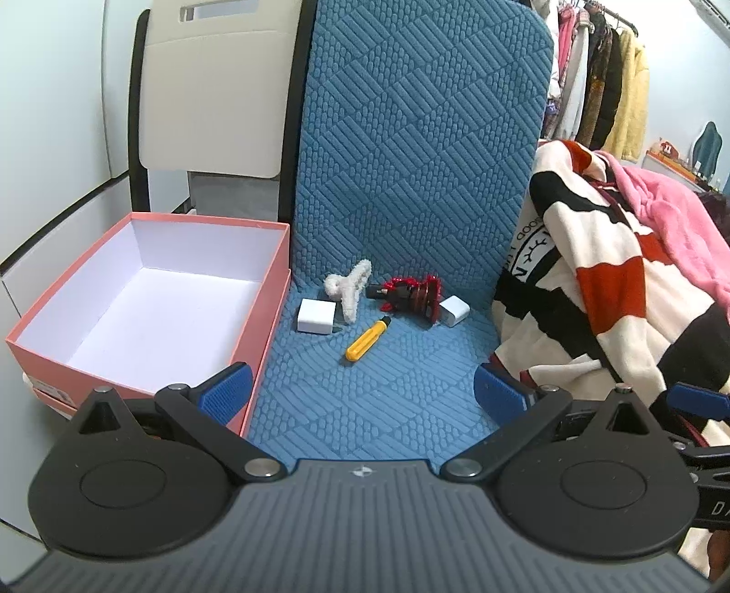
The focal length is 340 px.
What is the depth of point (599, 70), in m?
0.918
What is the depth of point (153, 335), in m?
0.452
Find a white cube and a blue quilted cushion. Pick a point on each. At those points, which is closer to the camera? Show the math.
White cube: pixel (315, 318), depth ≈ 50.3 cm
Blue quilted cushion: pixel (424, 97), depth ≈ 43.0 cm
Depths: 43.0 < 50.3
Answer: blue quilted cushion
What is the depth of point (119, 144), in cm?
59.0
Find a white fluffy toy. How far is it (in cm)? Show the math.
Location: (343, 289)
Edge pixels: (324, 280), (360, 292)
Span in the image = √((360 - 324)² + (292 - 280)²) = 38 px
Physical span ≈ 6.2 cm
Depth = focal length × physical span / span in the image = 340 × 6.2 / 38 = 55.5 cm
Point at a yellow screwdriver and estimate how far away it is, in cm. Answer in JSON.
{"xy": [368, 338], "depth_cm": 49.1}
